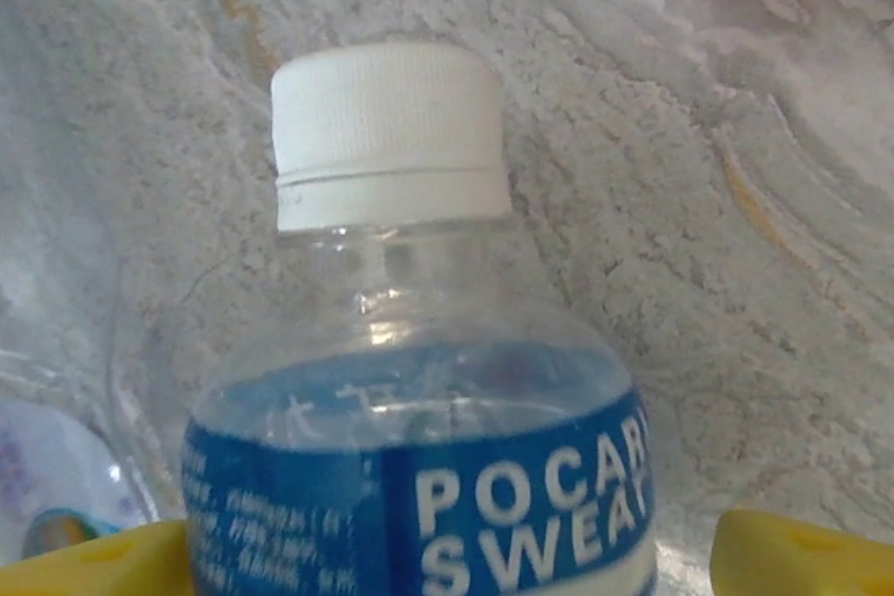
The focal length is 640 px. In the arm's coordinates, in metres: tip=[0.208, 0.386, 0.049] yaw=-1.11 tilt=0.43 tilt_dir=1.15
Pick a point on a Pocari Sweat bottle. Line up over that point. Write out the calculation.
Pocari Sweat bottle: at (419, 518)
Going straight down, the gripper lands at: (460, 547)
Gap right in the image ~ 0.004 m
Gap up in the image ~ 0.018 m
Image right, in the arm's axes = (cos(yaw), sin(yaw)) = (cos(-1.11), sin(-1.11)) = (0.445, -0.896)
Image up, in the arm's axes = (-sin(yaw), cos(yaw)) = (0.896, 0.445)
Move = gap right * image right + gap up * image up = 0.004 * (0.445, -0.896) + 0.018 * (0.896, 0.445) = (0.018, 0.004) m
New position = tip + move = (0.208, 0.386) + (0.018, 0.004) = (0.226, 0.390) m
Length of the move = sqrt(0.018**2 + 0.004**2) = 0.018 m
Already lined up (within 0.02 m)? 0.018 < 0.02, so yes
